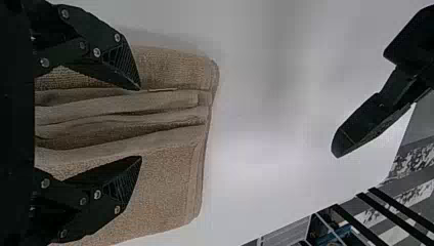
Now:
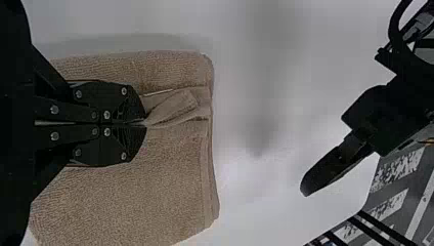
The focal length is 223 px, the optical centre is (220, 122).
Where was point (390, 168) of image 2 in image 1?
[421, 154]
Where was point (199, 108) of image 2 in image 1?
moved
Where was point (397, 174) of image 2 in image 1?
[428, 161]
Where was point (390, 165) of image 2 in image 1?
[421, 150]
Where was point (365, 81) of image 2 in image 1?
[396, 31]
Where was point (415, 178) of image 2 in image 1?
out of view
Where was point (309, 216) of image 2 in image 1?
[323, 182]
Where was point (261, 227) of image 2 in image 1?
[270, 187]
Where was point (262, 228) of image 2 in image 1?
[271, 188]
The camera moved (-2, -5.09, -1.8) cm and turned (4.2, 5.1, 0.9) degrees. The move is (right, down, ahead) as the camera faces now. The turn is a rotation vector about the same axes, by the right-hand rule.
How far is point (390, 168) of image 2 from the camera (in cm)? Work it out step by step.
Same point in image 1: (421, 154)
Lens distortion: small
Without the rotation = (421, 154) rotated by (-4.2, -5.1, -0.9) degrees = (390, 165)
Disparity in y = 165 − 168 = -3 px, too small to triangulate
Depth ≈ 289.9 cm
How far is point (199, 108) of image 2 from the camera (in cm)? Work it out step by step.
Same point in image 1: it moved, so can't triangulate
Depth ≈ 25.0 cm
